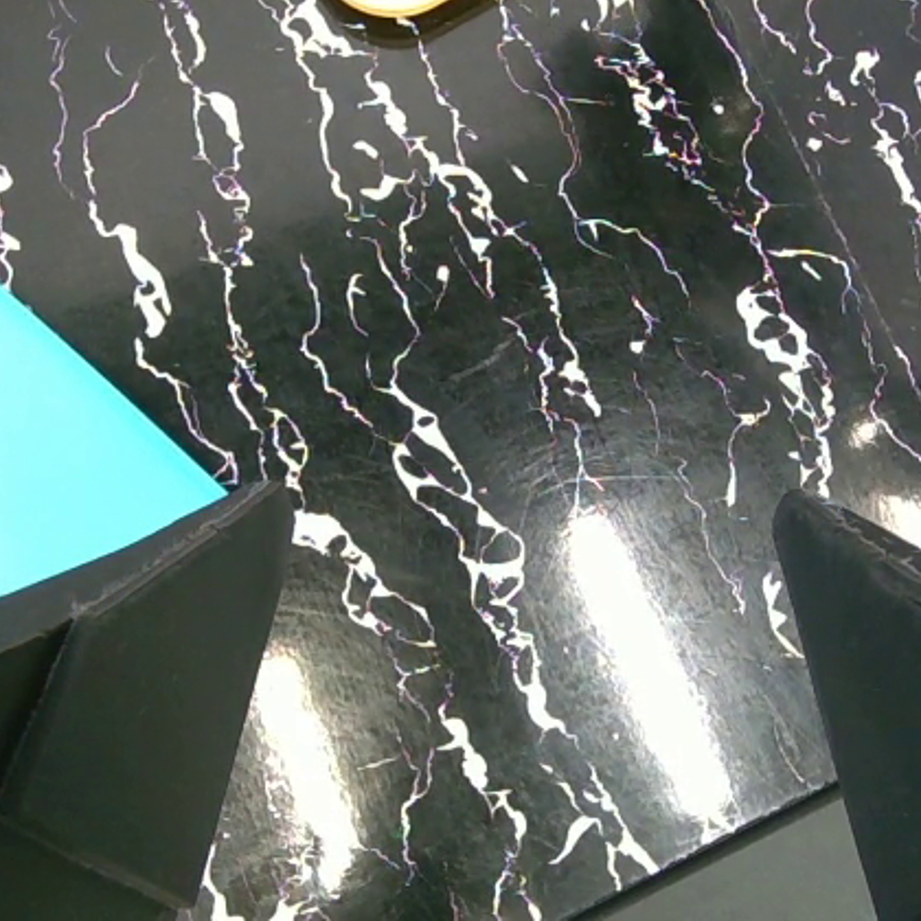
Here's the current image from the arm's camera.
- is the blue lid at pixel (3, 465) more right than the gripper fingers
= No
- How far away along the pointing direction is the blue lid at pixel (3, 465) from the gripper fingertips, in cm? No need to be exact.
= 11
